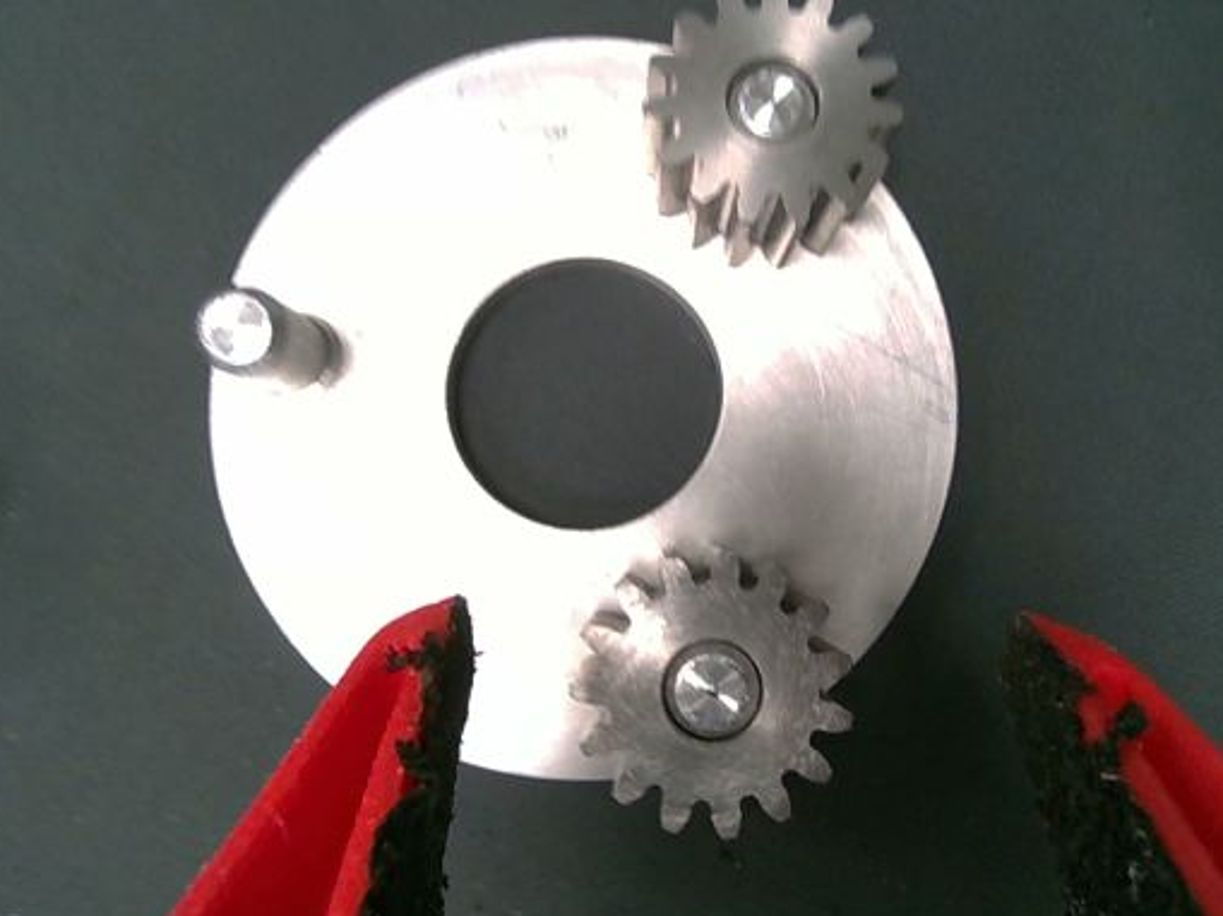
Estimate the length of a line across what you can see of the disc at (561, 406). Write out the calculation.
Real size ~ 13.2 cm
Edges: (265, 220), (891, 614)
Size in the image = sqrt((891 - 265)**2 + (614 - 220)**2) = 740 px
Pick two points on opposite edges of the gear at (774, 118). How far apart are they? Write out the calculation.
Real size ~ 3.8 cm
Edges: (757, 8), (795, 245)
Size in the image = sqrt((795 - 757)**2 + (245 - 8)**2) = 240 px
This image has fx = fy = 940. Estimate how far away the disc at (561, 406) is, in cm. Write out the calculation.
Distance from the camera = focal length * real size / size in the image = 940 * 13.2 / 740 = 16.8 cm
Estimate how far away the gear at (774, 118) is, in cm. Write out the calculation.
Distance from the camera = focal length * real size / size in the image = 940 * 3.8 / 240 = 14.9 cm
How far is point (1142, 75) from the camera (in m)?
0.18
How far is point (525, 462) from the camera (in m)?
0.17
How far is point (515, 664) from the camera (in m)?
0.16
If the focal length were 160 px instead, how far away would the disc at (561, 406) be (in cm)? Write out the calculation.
Distance from the camera = focal length * real size / size in the image = 160 * 13.2 / 740 = 2.9 cm
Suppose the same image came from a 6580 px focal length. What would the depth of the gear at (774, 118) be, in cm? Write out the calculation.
Distance from the camera = focal length * real size / size in the image = 6580 * 3.8 / 240 = 104.2 cm
